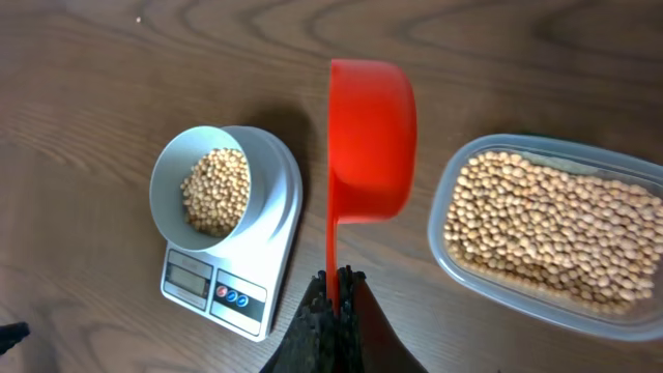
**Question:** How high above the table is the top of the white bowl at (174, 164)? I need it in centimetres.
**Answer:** 8.1

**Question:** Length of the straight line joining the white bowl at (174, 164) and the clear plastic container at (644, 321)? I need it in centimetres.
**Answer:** 39.9

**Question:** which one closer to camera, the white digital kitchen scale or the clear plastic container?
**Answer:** clear plastic container

